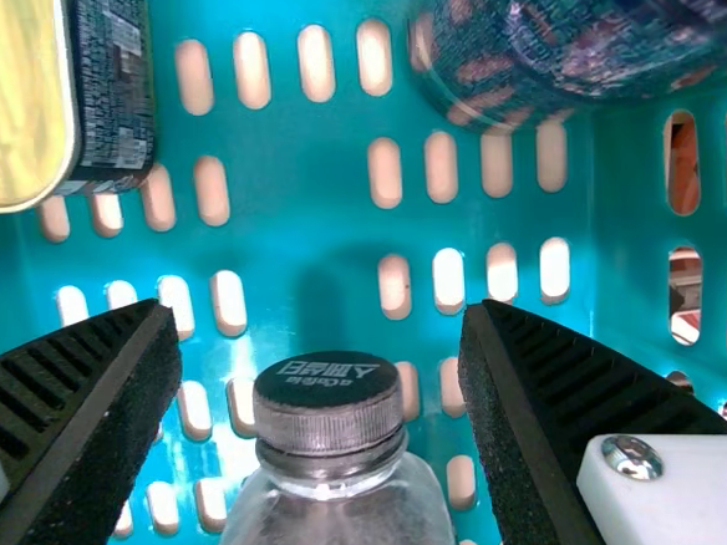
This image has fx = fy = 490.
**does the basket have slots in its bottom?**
yes, lots of them

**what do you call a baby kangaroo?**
a joey

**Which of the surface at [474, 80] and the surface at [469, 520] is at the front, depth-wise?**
the surface at [474, 80]

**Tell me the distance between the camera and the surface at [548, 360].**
9.9 cm

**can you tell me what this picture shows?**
a gripper with black ribbed fingers is reaching around a clear bottle with a dark cap in a teal basket with slots, with a tin and another dark printed container near the top.

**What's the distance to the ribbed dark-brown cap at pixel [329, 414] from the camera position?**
11.1 cm

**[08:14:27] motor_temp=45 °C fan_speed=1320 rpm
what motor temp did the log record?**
45 °C

